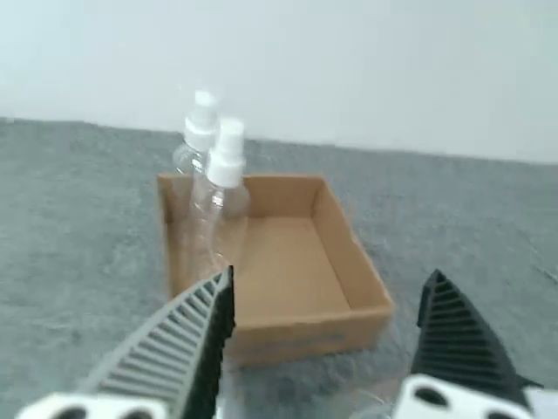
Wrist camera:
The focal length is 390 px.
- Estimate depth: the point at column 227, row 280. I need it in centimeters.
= 12.1
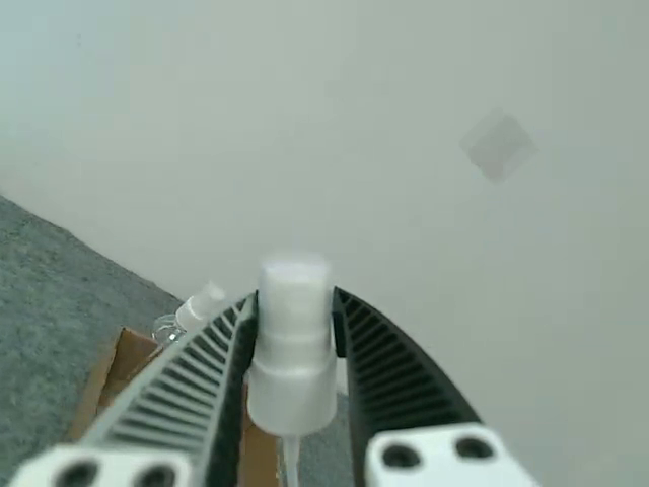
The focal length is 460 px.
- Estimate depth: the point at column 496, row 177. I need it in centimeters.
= 55.2
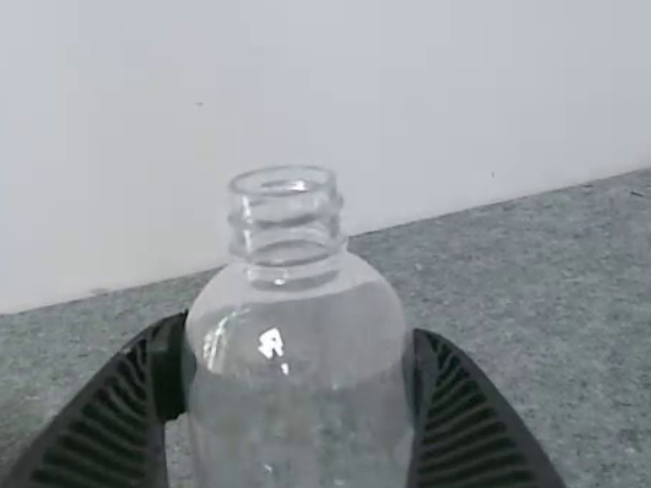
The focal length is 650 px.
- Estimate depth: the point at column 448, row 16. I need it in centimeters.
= 54.5
